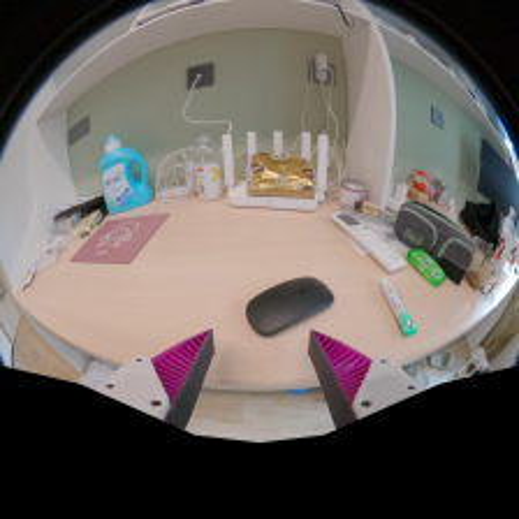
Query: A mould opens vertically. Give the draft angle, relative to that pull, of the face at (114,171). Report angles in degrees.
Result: 4
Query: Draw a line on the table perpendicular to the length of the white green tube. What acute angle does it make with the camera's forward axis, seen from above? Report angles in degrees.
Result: 84
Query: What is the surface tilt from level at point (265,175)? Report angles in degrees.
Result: 52
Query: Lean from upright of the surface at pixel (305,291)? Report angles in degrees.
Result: 83
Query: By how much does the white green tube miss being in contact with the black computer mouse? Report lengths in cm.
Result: 8.5
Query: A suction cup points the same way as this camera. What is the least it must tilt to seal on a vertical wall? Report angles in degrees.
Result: 38
